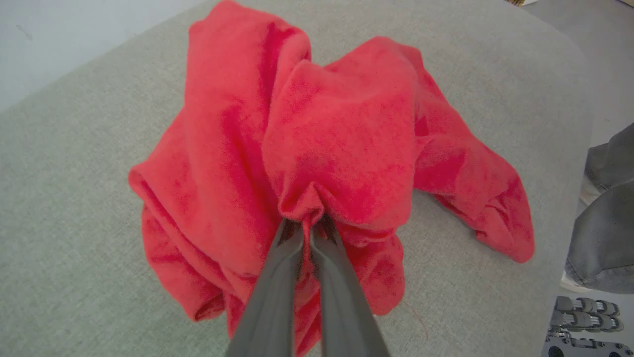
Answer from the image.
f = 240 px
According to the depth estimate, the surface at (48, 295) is 0.128 meters from the camera.
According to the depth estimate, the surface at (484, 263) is 0.173 meters from the camera.
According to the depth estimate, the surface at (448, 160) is 0.171 meters from the camera.
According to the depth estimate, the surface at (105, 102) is 0.209 meters from the camera.
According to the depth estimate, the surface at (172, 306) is 0.131 meters from the camera.
